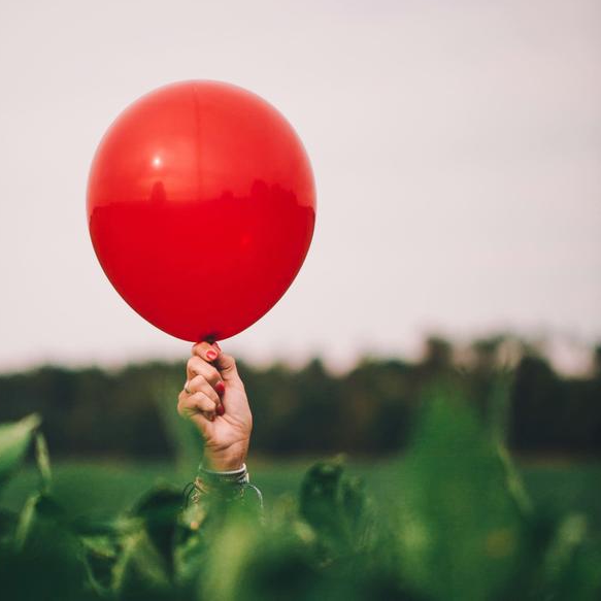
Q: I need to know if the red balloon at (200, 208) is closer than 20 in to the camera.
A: nope
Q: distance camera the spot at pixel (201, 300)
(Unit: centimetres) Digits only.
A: 129.0
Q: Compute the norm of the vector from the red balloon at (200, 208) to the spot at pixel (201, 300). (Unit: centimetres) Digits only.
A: 10.5
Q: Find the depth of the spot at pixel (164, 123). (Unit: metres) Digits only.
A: 1.265
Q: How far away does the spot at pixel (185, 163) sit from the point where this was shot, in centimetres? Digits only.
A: 125.3
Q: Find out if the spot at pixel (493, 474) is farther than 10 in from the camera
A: yep
